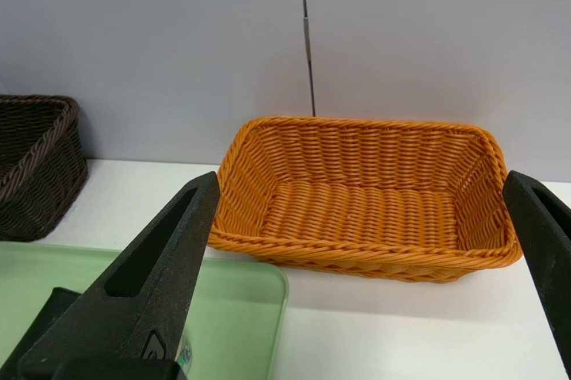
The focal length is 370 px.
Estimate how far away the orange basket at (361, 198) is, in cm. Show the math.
Real size ≈ 18.2 cm
Edges: (363, 276), (369, 120)
Size in the image = √((369 − 363)² + (276 − 120)²) = 156 px
Distance from the camera = focal length × real size / size in the image = 370 × 18.2 / 156 = 43.2 cm
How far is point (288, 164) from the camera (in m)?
0.488
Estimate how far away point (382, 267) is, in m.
0.377
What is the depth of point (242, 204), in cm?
41.6
